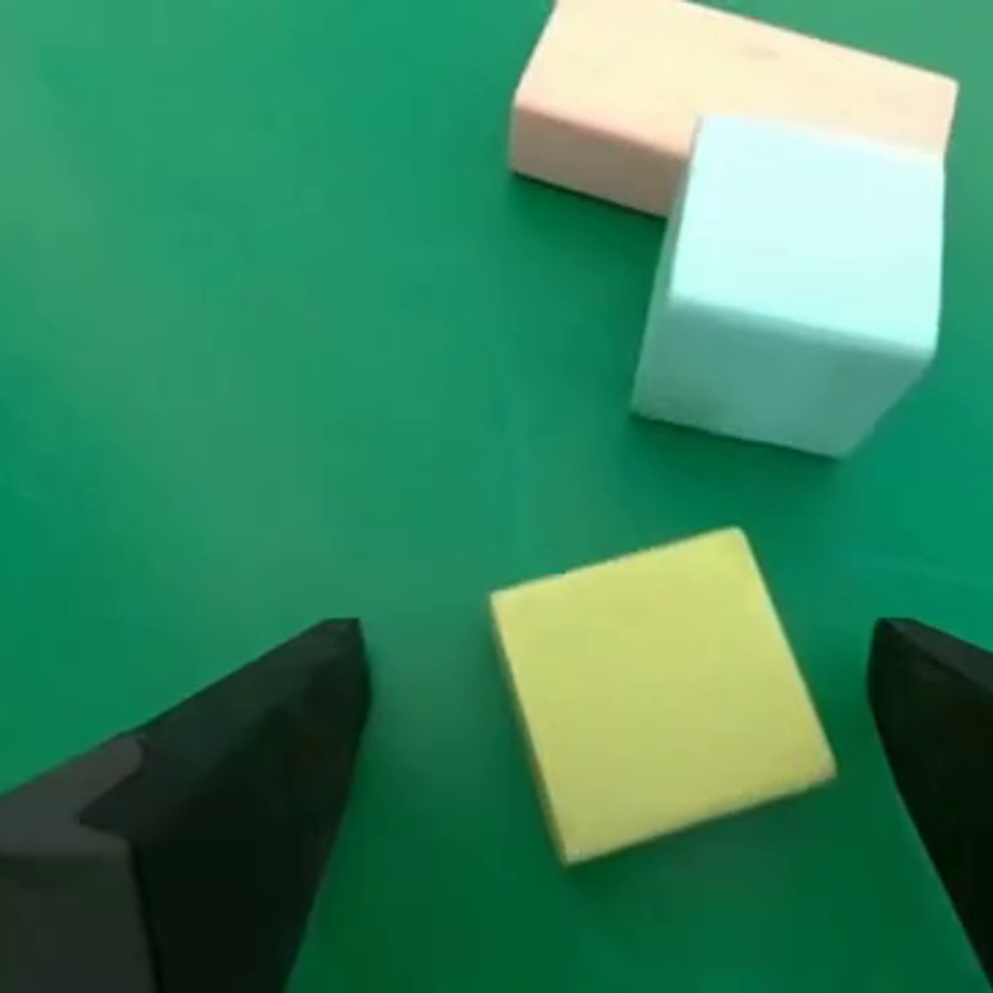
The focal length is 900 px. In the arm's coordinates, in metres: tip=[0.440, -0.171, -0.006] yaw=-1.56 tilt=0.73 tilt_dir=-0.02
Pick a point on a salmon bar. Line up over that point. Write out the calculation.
Salmon bar: at (674, 100)
Where the gripper would land: (609, 651)
Error right in the picture ≈ 0.009 m
Error up in the picture ≈ 0.069 m
Picture right, in the arm's axes = (cos(yaw), sin(yaw)) = (cos(-1.56), sin(-1.56)) = (0.011, -1.000)
Picture up, in the arm's axes = (-sin(yaw), cos(yaw)) = (1.000, 0.011)
Move = error right × picture right + error up × picture up = 0.009 × (0.011, -1.000) + 0.069 × (1.000, 0.011) = (0.069, -0.008) m
Target = tip + move = (0.440, -0.171) + (0.069, -0.008) = (0.509, -0.179) m
Distance to move = √(0.069² + (-0.008)²) = 0.069 m
Lined up to begin with (within 0.02 m)? 0.069 ≥ 0.02, so no
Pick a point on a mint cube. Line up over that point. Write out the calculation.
Mint cube: at (793, 277)
Where the gripper would land: (609, 651)
Error right in the picture ≈ 0.017 m
Error up in the picture ≈ 0.033 m
Picture right, in the arm's axes = (cos(yaw), sin(yaw)) = (cos(-1.56), sin(-1.56)) = (0.011, -1.000)
Picture up, in the arm's axes = (-sin(yaw), cos(yaw)) = (1.000, 0.011)
Move = error right × picture right + error up × picture up = 0.017 × (0.011, -1.000) + 0.033 × (1.000, 0.011) = (0.033, -0.017) m
Target = tip + move = (0.440, -0.171) + (0.033, -0.017) = (0.473, -0.188) m
Distance to move = √(0.033² + (-0.017)²) = 0.037 m
Lined up to begin with (within 0.02 m)? 0.037 ≥ 0.02, so no
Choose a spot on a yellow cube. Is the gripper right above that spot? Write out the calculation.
Yellow cube: at (660, 693)
Where the gripper would land: (609, 651)
Error right in the picture ≈ 0.002 m
Error up in the picture ≈ -0.009 m
Picture right, in the arm's axes = (cos(yaw), sin(yaw)) = (cos(-1.56), sin(-1.56)) = (0.011, -1.000)
Picture up, in the arm's axes = (-sin(yaw), cos(yaw)) = (1.000, 0.011)
Move = error right × picture right + error up × picture up = 0.002 × (0.011, -1.000) + (-0.009) × (1.000, 0.011) = (-0.009, -0.002) m
Target = tip + move = (0.440, -0.171) + (-0.009, -0.002) = (0.431, -0.173) m
Distance to move = √((-0.009)² + (-0.002)²) = 0.009 m
Lined up (within 0.02 m)? 0.009 < 0.02, so yes
